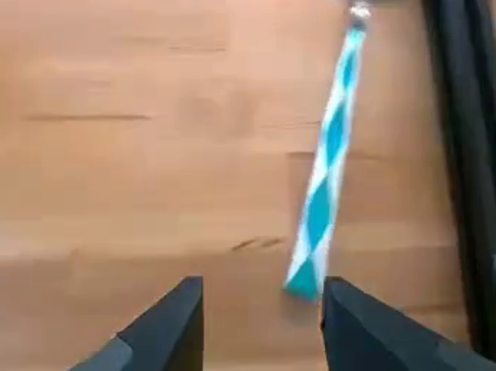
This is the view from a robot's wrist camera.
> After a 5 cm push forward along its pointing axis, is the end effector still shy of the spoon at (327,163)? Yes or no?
Yes.
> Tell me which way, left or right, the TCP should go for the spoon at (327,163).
right
